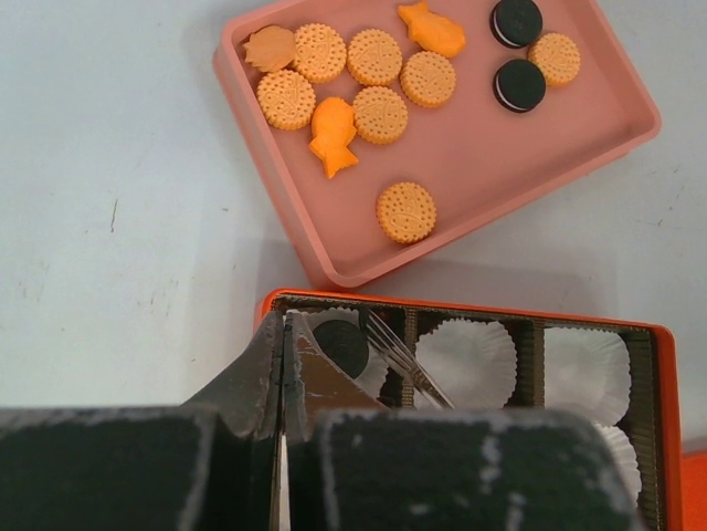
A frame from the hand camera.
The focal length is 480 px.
Laying a cloth over one half of the frame, left or right, which half leaves the black cookie at column 519, row 85 covered? right
From the camera's view, is the claim 'the black cookie at column 519, row 85 is not left of the fish-shaped orange cookie at column 334, row 127' mistaken? no
